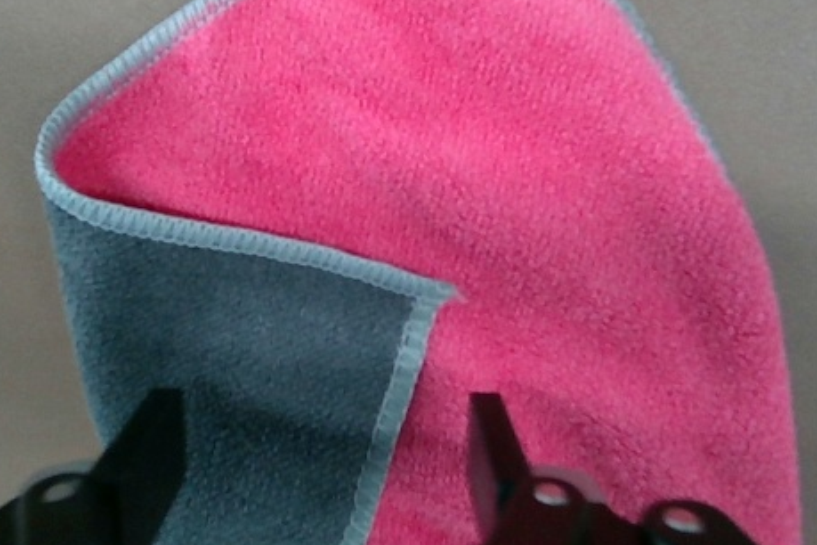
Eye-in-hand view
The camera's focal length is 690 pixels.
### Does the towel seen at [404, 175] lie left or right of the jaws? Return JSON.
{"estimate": "right"}

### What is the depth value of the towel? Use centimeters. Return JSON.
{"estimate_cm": 15.5}

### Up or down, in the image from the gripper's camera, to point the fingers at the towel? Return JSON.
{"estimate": "up"}

